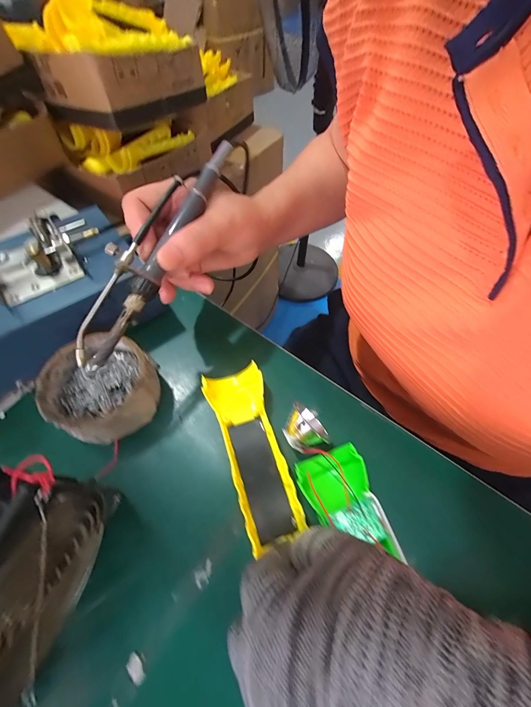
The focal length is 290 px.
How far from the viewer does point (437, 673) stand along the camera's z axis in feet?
0.327

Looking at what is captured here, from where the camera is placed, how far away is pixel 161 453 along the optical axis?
0.819 feet

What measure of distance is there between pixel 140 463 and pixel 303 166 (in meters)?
0.349

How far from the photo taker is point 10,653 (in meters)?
0.149

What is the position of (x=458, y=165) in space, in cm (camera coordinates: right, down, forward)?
(11.9, -11.6, 16.8)

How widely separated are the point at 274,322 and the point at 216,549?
103.0 centimetres

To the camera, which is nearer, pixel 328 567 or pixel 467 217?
pixel 328 567

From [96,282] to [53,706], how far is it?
0.928 feet

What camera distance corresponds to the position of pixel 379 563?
0.133m

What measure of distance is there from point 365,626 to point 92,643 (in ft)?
0.619

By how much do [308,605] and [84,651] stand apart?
170 millimetres

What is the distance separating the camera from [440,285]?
0.189 m

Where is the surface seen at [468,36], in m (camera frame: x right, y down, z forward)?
(0.098, -0.153, 0.129)

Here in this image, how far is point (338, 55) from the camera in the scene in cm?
23.3

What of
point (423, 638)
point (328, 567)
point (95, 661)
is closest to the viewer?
point (423, 638)

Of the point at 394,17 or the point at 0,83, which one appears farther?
the point at 0,83

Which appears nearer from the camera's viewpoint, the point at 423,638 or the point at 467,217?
the point at 423,638

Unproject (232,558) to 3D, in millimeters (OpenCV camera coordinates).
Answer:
(-24, 151, 218)

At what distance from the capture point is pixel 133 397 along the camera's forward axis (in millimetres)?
234

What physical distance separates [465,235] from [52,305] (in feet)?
1.025

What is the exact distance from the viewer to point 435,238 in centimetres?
18.4

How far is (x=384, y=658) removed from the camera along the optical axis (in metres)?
0.105

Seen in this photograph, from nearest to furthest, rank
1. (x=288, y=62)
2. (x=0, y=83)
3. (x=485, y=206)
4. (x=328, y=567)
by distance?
(x=328, y=567)
(x=485, y=206)
(x=0, y=83)
(x=288, y=62)
